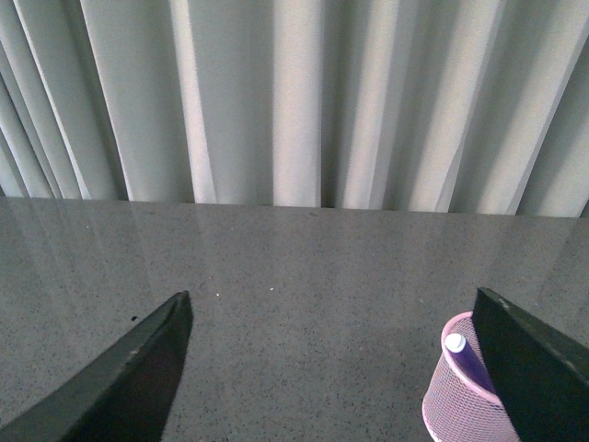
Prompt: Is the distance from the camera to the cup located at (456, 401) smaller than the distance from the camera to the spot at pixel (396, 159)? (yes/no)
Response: Yes.

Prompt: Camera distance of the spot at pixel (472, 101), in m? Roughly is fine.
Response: Approximately 0.55 meters.

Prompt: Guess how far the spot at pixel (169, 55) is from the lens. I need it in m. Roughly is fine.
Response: Approximately 0.58 meters.

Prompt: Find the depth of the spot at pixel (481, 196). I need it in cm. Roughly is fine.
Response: Approximately 68 centimeters.

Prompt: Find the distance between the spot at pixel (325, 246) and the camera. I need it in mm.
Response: Approximately 574 millimeters.

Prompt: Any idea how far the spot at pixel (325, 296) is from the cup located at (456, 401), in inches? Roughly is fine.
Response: Approximately 9 inches.

